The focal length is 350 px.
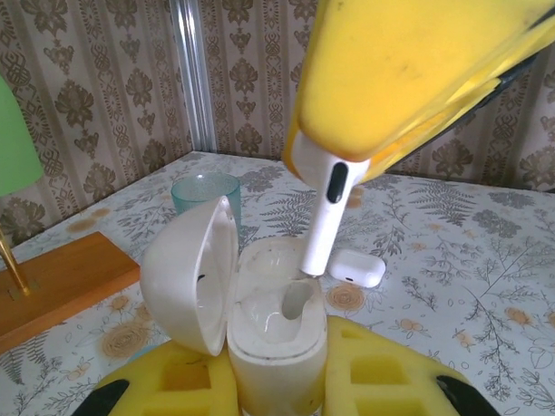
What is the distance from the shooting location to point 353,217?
51.6cm

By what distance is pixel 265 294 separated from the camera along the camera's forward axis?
0.07 meters

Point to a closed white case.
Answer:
[357, 267]

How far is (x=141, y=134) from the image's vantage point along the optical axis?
2.261 ft

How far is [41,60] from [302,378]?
0.60 m

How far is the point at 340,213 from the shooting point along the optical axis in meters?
0.07

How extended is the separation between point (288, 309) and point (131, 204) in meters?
0.57

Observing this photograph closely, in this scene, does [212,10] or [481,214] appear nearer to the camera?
[481,214]

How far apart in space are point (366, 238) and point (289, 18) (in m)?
0.45

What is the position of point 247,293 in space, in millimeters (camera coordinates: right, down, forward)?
(-7, 18, 76)

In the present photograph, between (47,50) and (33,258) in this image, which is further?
(47,50)

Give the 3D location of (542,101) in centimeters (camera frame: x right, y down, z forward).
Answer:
(41.6, -16.8, 55.0)

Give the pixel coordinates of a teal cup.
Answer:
[205,195]

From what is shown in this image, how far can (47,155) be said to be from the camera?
52.5 centimetres

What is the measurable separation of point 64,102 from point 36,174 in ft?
1.19

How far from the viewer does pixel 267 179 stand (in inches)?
25.58

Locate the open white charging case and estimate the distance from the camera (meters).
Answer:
[273, 326], 0.068 meters

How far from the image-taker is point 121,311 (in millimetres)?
365

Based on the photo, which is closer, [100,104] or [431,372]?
[431,372]

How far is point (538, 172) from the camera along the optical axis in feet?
1.96
